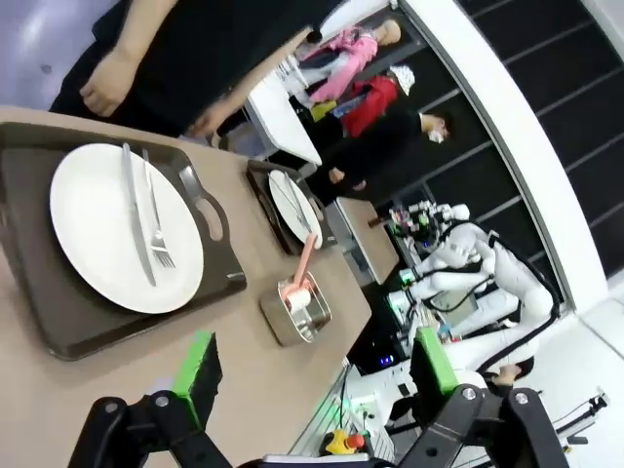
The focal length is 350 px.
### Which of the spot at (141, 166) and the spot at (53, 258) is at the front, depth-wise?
spot at (53, 258)

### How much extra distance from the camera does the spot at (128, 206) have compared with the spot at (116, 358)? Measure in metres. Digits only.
0.11

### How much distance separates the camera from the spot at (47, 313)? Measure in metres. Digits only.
0.28

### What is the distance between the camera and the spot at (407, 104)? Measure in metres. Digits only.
3.86

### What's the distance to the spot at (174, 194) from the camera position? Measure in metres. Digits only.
0.54

